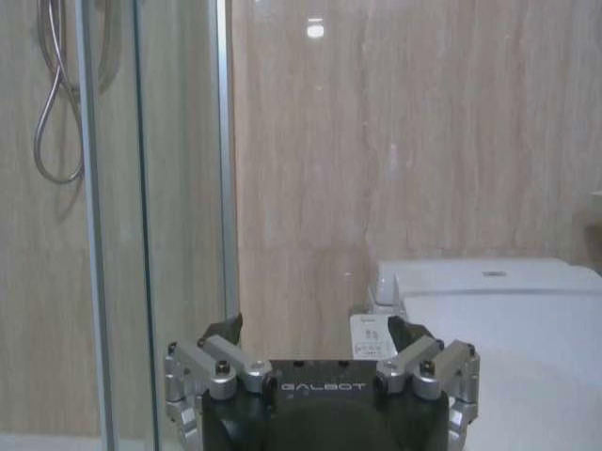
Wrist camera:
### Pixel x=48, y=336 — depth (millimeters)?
881 mm

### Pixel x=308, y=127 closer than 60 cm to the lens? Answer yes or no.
no

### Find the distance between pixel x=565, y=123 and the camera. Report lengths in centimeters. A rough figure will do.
74 cm

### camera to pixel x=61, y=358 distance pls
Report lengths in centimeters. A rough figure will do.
88 cm

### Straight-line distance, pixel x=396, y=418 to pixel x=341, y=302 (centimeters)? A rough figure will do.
71 cm

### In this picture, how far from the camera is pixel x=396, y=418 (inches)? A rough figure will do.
5 in

